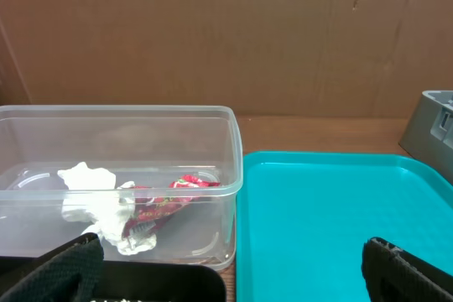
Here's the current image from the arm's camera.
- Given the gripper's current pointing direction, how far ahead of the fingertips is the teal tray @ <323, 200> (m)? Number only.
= 0.233
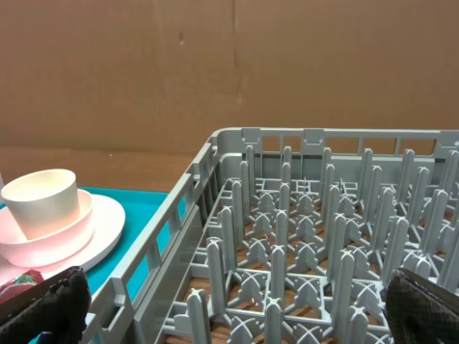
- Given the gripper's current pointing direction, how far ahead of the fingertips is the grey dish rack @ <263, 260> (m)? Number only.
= 0.198
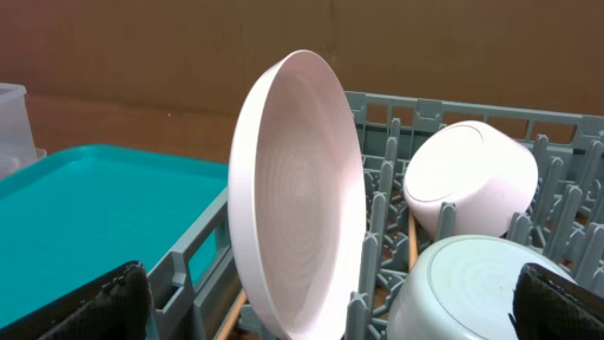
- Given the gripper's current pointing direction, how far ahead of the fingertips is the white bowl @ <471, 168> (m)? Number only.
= 0.198
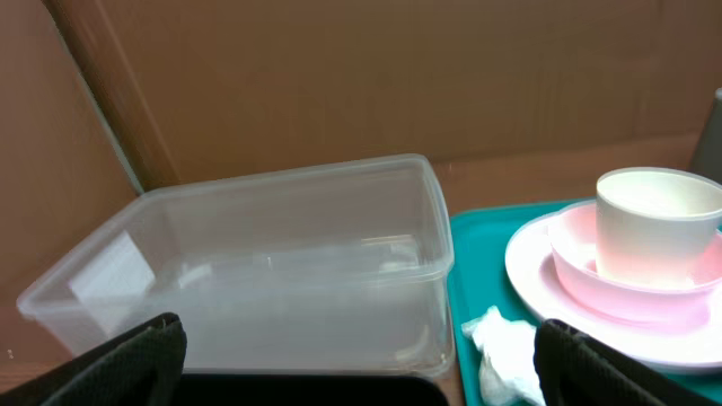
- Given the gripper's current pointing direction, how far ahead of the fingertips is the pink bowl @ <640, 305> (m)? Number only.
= 0.130
